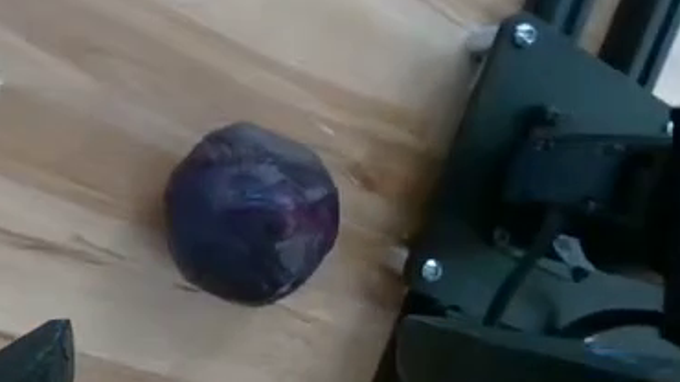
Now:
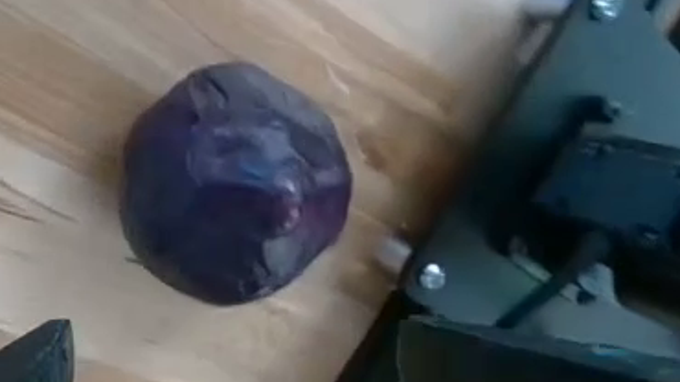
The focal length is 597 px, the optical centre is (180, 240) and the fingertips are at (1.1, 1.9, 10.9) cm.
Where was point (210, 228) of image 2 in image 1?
[233, 242]
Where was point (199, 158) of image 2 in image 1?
[218, 193]
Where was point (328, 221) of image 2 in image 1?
[324, 226]
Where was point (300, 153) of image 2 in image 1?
[291, 178]
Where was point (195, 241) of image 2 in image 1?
[224, 253]
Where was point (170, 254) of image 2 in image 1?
[208, 271]
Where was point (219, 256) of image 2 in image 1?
[244, 262]
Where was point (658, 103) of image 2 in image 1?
[592, 102]
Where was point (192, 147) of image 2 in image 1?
[209, 185]
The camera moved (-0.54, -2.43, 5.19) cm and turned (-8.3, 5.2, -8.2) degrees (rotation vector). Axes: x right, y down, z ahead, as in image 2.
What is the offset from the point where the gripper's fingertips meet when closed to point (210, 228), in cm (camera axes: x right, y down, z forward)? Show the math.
Same point in image 1: (233, 242)
Lens distortion: small
Without the rotation = (233, 242) rotated by (8.3, -5.2, 8.2) degrees = (184, 159)
Shift in y = 159 - 228 = -69 px
Pixels from centre = 159 - 240 = -81 px
Depth = (focal length * move down - pixels from centre * move ahead) / shift = (597 * (-2.43) - (-81) * 5.19) / (-69) = (-1450.71 - (-420.39)) / (-69) = -1030.32 / (-69) = 14.9 cm
Right of the camera = (x - centre x) * depth / focal length = (210 - 180) * 14.9 / 597 = 0.7 cm
Down from the camera = (y - centre y) * depth / focal length = (228 - 240) * 14.9 / 597 = -0.3 cm
Offset = (right, down, depth) - fingertips = (0.7, -0.3, 14.9) - (1.1, 1.9, 10.9) = (-0.4, -2.2, 4.0) cm
Would closing now pinch that exact spot? no
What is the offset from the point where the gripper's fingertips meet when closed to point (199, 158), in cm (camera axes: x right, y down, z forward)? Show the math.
Same point in image 1: (218, 193)
Lens distortion: small
Without the rotation = (218, 193) rotated by (8.3, -5.2, 8.2) degrees = (177, 107)
Shift in y = 107 - 158 = -51 px
Pixels from centre = 107 - 240 = -133 px
Depth = (focal length * move down - pixels from centre * move ahead) / shift = (597 * (-2.43) - (-133) * 5.19) / (-51) = (-1450.71 - (-690.27)) / (-51) = -760.44 / (-51) = 14.9 cm
Right of the camera = (x - centre x) * depth / focal length = (199 - 180) * 14.9 / 597 = 0.5 cm
Down from the camera = (y - centre y) * depth / focal length = (158 - 240) * 14.9 / 597 = -2.0 cm
Offset = (right, down, depth) - fingertips = (0.5, -2.0, 14.9) - (1.1, 1.9, 10.9) = (-0.6, -3.9, 4.0) cm
Would closing now pinch that exact spot? no
